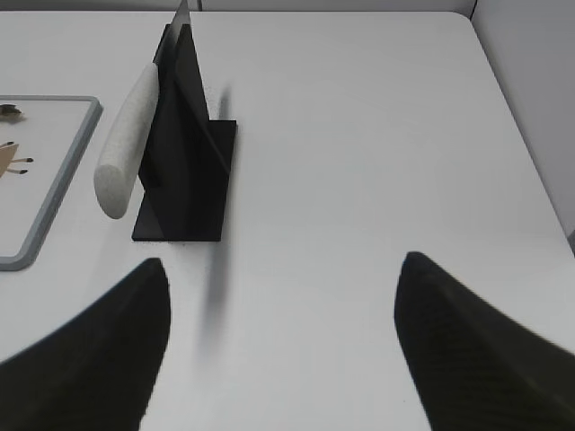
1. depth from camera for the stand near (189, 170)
398 millimetres
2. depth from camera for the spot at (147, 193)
344 millimetres
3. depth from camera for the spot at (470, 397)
80 millimetres
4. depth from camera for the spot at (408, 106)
506 millimetres
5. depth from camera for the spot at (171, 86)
345 millimetres
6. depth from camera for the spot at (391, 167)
447 millimetres
